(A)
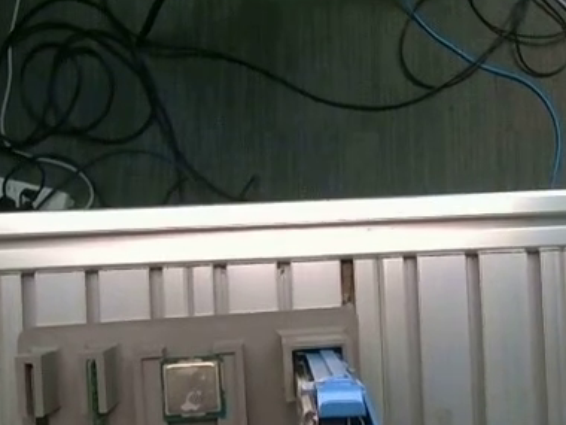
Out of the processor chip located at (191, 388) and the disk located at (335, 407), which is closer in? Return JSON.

{"result": "disk"}

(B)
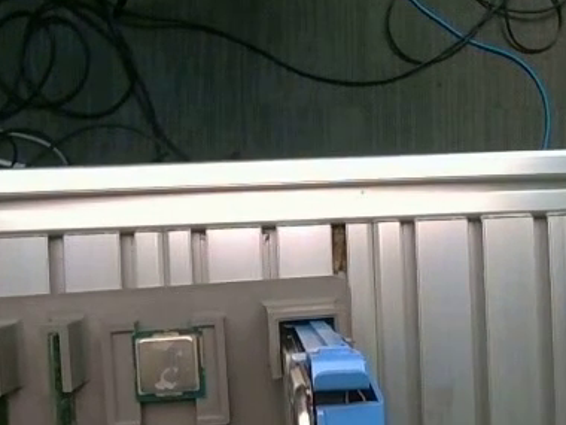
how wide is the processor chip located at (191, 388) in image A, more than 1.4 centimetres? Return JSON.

{"result": true}

